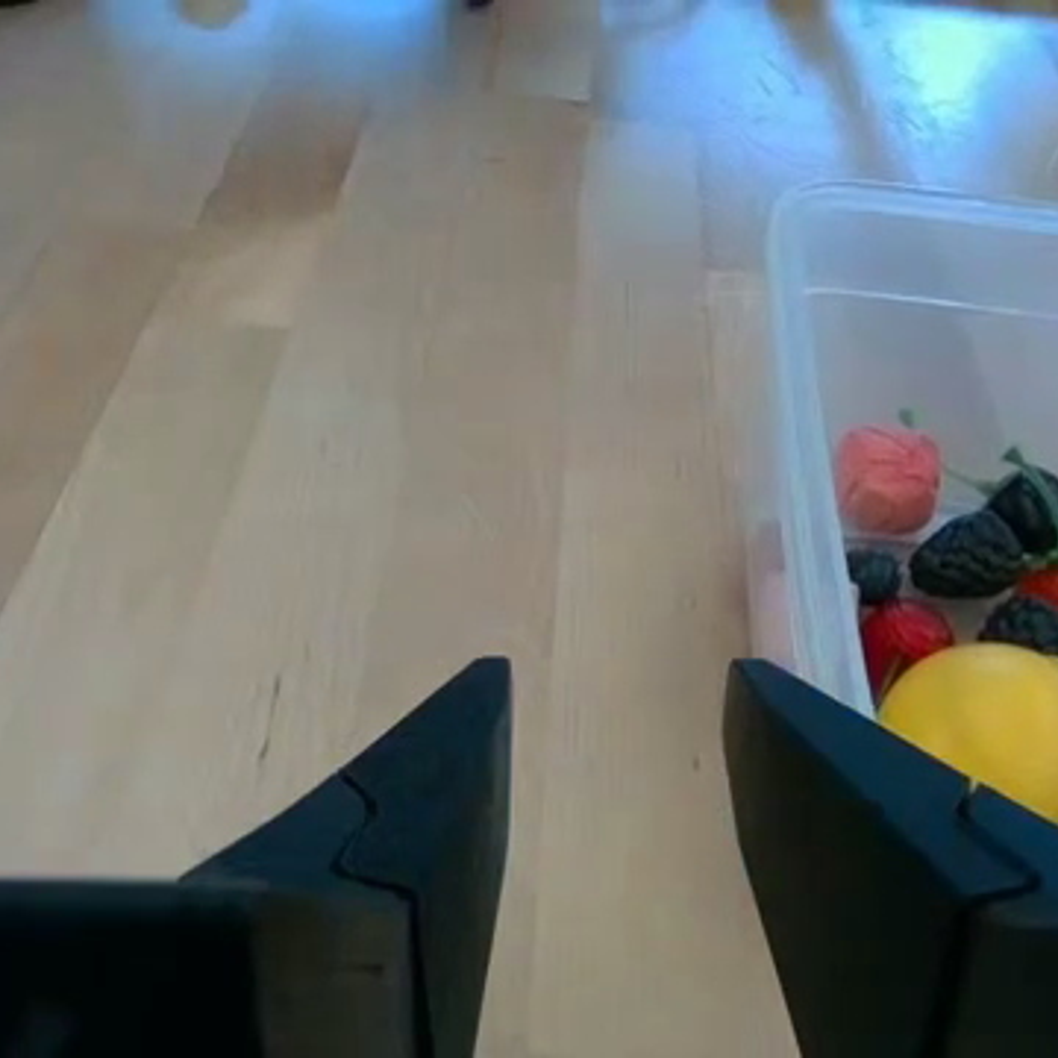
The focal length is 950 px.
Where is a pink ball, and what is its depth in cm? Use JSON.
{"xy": [889, 474], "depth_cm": 28.5}
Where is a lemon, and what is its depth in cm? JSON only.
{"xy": [1006, 724], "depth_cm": 21.7}
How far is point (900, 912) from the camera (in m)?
0.06
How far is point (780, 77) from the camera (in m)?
0.47
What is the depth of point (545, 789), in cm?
23.2
